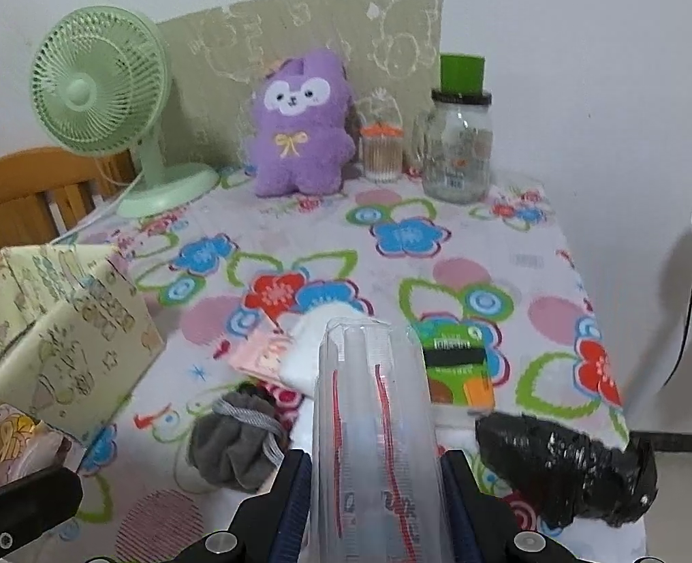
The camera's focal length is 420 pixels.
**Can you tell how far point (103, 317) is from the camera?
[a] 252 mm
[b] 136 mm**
a

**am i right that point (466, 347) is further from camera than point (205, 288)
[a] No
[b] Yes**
a

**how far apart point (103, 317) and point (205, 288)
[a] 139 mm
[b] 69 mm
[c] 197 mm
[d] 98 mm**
a

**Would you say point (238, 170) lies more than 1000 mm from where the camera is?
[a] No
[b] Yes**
a

